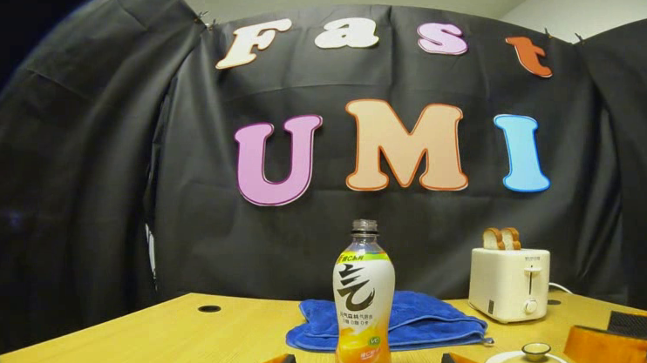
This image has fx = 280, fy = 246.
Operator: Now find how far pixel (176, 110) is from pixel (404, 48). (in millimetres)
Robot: I get 829 mm.
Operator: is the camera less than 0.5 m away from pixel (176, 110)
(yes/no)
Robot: no
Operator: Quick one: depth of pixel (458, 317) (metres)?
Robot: 0.348 m.
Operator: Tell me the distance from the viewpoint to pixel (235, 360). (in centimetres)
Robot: About 28.2 cm.
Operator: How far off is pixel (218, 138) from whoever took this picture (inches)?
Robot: Roughly 33.9 in.
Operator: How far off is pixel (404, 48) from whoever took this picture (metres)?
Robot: I'd say 0.862 m.
